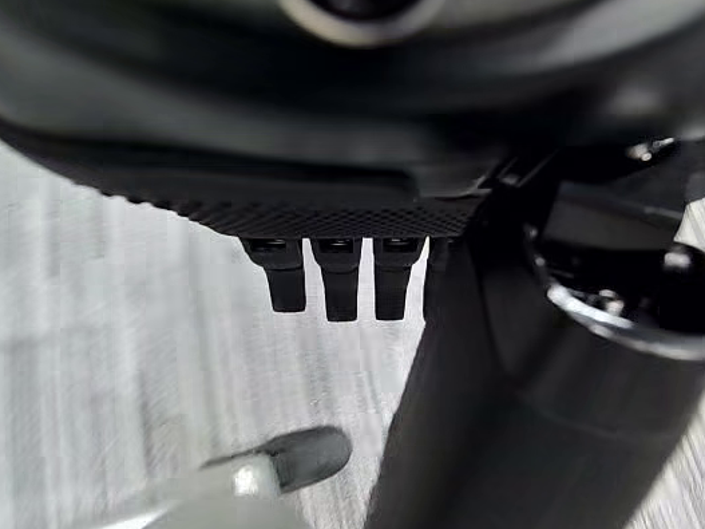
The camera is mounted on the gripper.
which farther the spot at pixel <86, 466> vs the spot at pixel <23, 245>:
The spot at pixel <23, 245>
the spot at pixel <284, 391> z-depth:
22 inches
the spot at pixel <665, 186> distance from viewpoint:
2 inches
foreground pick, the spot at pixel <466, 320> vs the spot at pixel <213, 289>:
The spot at pixel <466, 320>
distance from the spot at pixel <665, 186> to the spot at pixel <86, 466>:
25 inches
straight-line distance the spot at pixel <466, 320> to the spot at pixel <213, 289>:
23 inches
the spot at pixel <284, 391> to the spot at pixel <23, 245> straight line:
17 inches
